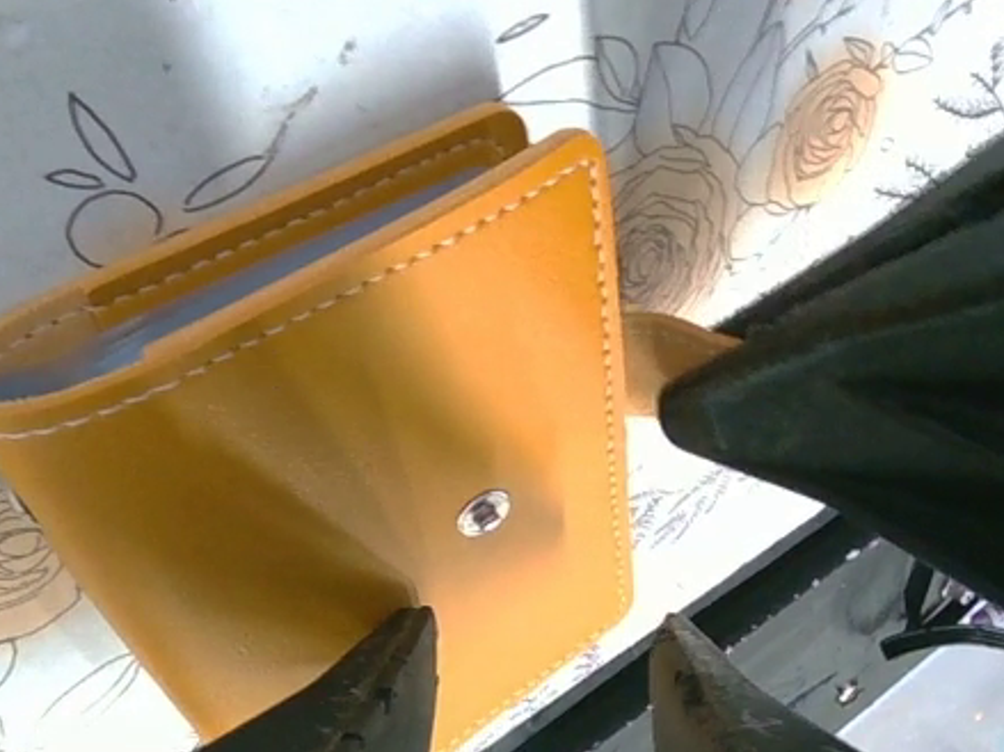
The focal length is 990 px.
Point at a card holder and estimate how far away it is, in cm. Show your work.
Location: (293, 417)
Edge pixels: (103, 613), (615, 286)
Size in pixels = √((615 - 103)² + (613 - 286)²) = 608 px
Actual size ≈ 7.5 cm
Distance from the camera = focal length × actual size / size in pixels = 990 × 7.5 / 608 = 12.2 cm
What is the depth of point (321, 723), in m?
0.097
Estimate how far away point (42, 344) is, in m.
0.101
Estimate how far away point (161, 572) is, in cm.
11.4
